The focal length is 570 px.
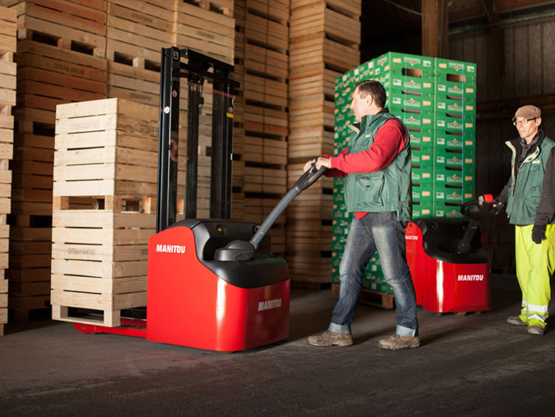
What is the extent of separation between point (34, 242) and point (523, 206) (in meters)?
4.69

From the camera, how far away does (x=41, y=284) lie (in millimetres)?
5619

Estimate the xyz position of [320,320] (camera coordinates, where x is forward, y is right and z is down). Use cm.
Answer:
(579, 44, 114)

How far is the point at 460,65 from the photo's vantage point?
22.6ft

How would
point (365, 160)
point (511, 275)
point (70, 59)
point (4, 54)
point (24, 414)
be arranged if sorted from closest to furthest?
point (24, 414)
point (365, 160)
point (4, 54)
point (70, 59)
point (511, 275)

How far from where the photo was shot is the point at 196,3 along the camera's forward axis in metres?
7.12

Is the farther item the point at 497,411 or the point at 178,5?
the point at 178,5

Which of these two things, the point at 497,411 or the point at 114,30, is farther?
the point at 114,30

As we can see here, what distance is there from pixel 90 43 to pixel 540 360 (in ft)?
16.9

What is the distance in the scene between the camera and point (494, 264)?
42.5ft

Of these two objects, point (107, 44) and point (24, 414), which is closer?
point (24, 414)

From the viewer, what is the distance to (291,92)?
914 cm

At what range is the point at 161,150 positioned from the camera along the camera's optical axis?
14.6ft

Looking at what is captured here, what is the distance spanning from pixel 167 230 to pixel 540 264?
10.7ft

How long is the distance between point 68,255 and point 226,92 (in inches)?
78.3

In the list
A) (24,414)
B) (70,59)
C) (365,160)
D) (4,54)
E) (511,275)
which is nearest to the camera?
(24,414)

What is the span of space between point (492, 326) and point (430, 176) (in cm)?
191

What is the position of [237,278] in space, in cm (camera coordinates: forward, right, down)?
(397, -28, 49)

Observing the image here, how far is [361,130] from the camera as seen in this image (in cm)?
446

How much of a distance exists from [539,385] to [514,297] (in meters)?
4.81

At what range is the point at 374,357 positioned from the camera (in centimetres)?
412

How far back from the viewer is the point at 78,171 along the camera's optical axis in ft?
15.9

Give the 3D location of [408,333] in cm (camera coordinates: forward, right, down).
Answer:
(440, 101, 96)
